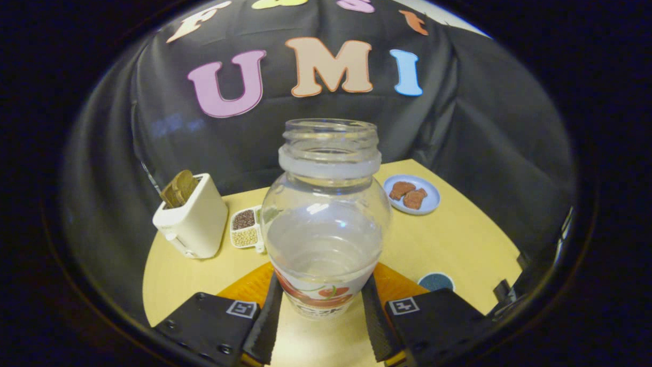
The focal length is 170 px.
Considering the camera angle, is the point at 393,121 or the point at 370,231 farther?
the point at 393,121

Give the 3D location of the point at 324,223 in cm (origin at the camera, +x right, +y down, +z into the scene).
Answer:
(-0.1, 1.9, 7.1)

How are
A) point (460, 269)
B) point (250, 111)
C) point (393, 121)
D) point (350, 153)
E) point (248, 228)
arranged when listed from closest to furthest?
point (350, 153)
point (460, 269)
point (248, 228)
point (250, 111)
point (393, 121)

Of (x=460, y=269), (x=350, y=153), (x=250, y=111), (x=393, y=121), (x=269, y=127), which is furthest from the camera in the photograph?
(x=393, y=121)

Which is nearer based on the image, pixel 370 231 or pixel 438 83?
pixel 370 231

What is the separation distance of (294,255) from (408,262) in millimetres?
375

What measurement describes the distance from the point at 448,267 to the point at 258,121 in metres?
0.781

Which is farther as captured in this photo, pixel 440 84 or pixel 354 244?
pixel 440 84

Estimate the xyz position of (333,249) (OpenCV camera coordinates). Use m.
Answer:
(0.003, 0.032, 0.070)

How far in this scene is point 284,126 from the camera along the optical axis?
622mm

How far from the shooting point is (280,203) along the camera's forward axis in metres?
0.077

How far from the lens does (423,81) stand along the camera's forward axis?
2.043ft

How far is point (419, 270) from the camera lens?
0.305 m

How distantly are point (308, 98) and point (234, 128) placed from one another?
1.001 ft

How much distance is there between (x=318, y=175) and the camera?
6.8 centimetres

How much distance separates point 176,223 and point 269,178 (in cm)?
49.7

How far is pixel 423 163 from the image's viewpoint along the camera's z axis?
861 mm

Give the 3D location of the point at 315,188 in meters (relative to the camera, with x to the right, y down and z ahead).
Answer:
(-0.005, 0.002, 0.073)

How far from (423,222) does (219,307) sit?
0.511m

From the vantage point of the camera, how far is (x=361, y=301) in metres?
0.264

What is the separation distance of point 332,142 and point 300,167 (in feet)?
0.056

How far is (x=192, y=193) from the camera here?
32.6cm

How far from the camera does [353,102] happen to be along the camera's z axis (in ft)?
2.079
